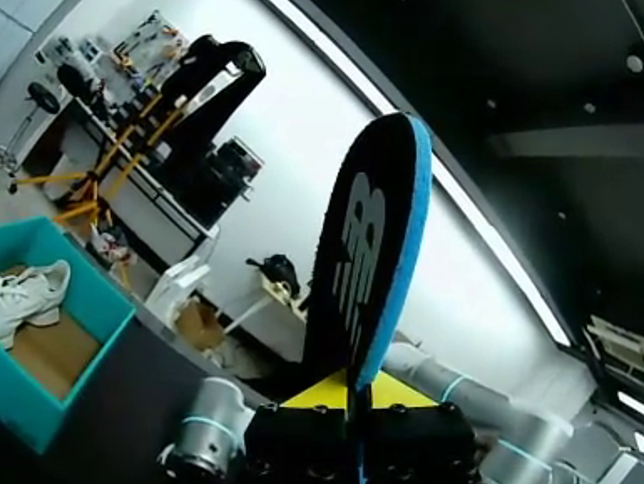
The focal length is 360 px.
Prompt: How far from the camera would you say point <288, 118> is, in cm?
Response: 305.3 centimeters

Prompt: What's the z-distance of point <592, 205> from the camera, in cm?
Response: 264.1 centimeters

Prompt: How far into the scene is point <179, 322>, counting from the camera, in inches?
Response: 103.3 inches

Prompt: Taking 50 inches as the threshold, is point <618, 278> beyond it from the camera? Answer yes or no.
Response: yes

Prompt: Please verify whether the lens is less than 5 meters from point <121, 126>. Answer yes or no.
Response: yes

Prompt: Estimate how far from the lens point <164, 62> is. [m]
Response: 2.753 meters

